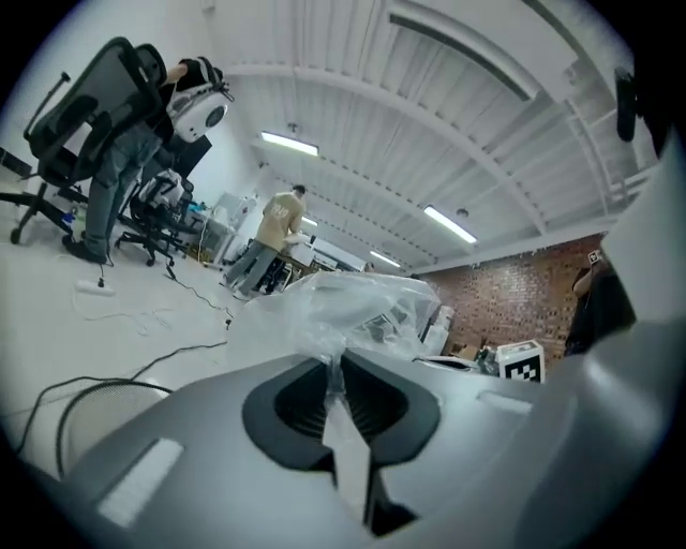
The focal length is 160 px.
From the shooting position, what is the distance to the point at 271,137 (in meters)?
2.299

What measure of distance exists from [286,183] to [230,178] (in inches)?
70.52

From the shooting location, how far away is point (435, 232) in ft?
11.554

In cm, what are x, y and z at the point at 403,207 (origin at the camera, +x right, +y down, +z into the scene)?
(137.8, -141.3, 322.6)

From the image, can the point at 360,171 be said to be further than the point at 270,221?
Yes

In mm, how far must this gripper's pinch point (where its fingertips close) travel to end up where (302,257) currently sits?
2169

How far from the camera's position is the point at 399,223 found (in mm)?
3980

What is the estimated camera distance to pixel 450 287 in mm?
3490

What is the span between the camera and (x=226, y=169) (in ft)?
9.148

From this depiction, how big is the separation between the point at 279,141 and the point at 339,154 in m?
1.150

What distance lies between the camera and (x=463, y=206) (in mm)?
2427

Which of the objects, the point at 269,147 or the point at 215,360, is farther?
the point at 269,147

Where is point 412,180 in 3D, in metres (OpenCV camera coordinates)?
(1.315, -1.676, 2.569)

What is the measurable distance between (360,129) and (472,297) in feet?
12.214

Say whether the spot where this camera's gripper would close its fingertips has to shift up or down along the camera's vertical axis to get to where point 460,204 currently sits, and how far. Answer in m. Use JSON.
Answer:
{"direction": "up", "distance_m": 1.309}

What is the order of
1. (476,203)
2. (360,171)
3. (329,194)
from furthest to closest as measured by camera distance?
(329,194) > (360,171) > (476,203)

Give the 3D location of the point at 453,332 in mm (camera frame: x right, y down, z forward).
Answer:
(2254, 1188, 2706)

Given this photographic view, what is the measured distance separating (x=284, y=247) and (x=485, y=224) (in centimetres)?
364.1

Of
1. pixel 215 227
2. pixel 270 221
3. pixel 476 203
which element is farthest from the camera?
pixel 215 227

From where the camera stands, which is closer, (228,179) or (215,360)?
(215,360)

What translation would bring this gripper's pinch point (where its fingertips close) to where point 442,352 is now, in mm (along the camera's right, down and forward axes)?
(1996, 1502, 2568)

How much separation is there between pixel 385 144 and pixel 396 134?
0.870ft

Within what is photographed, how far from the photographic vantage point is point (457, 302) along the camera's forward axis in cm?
306.4

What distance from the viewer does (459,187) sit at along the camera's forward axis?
2143 mm

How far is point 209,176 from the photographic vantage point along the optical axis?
8.024 ft

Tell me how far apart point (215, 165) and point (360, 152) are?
2888 mm

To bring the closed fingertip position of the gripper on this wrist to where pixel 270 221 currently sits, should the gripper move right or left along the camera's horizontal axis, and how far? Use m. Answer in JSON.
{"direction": "left", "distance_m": 0.842}
